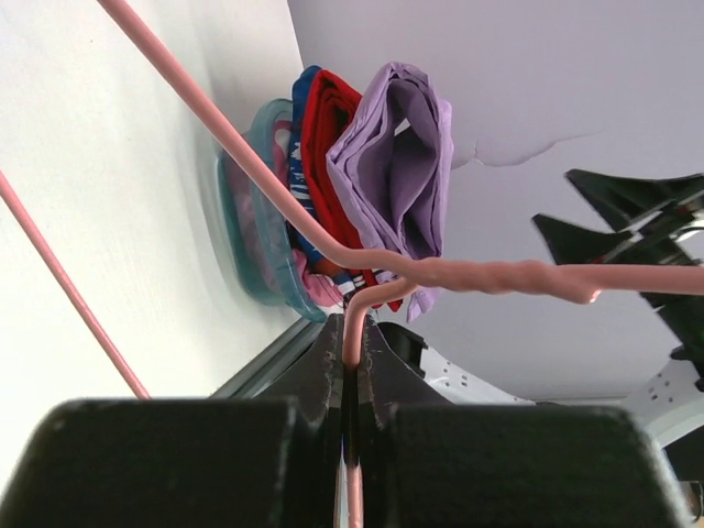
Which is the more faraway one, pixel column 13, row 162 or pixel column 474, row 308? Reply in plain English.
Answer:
Of pixel column 13, row 162 and pixel column 474, row 308, the one sitting further away is pixel column 474, row 308.
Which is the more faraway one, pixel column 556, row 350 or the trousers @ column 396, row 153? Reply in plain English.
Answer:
Of pixel column 556, row 350 and the trousers @ column 396, row 153, the one sitting further away is pixel column 556, row 350.
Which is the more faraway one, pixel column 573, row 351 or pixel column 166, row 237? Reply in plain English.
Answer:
Of pixel column 573, row 351 and pixel column 166, row 237, the one sitting further away is pixel column 573, row 351.
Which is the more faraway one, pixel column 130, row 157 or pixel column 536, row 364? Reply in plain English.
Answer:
Of pixel column 130, row 157 and pixel column 536, row 364, the one sitting further away is pixel column 536, row 364.
